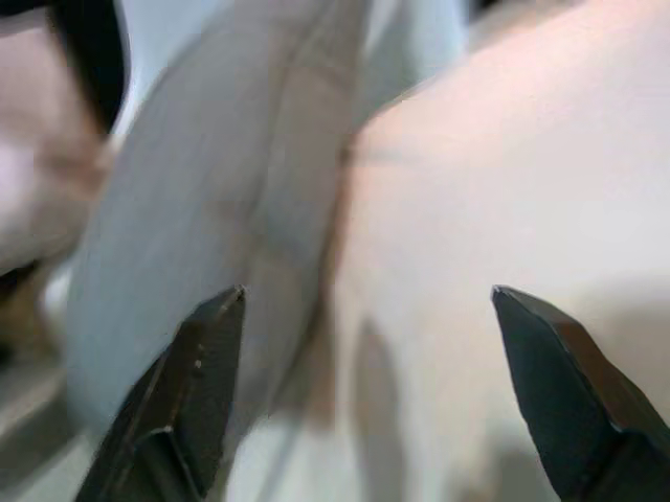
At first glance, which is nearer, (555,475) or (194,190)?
(555,475)

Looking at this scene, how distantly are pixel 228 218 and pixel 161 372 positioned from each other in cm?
8.2

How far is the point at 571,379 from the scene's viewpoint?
3.03 inches

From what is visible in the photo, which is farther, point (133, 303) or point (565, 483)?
point (133, 303)

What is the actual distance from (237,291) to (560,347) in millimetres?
74

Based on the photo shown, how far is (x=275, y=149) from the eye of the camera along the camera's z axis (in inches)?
7.73

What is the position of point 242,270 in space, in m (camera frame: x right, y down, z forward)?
(-0.033, 0.009, 0.149)

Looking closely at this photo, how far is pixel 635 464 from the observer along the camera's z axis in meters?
0.072

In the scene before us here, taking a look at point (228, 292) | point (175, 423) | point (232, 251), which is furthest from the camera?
point (232, 251)

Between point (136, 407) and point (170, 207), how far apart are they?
8.7cm

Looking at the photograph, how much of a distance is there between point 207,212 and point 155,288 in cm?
3.1

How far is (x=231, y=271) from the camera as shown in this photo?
0.146 meters

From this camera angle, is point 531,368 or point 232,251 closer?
point 531,368

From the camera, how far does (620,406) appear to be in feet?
0.235

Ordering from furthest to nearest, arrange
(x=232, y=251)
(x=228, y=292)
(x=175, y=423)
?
(x=232, y=251) > (x=228, y=292) > (x=175, y=423)

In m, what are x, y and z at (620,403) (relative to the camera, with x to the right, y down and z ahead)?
(0.049, 0.027, 0.072)

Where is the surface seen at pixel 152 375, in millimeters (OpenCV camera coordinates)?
(-33, 24, 76)

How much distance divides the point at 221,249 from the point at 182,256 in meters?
0.013

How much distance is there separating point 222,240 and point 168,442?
0.287 feet

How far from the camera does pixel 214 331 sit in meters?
0.086

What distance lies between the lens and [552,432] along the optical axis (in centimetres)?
8.3

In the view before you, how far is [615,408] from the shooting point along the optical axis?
7.1 centimetres

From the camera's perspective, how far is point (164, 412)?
6.9 cm
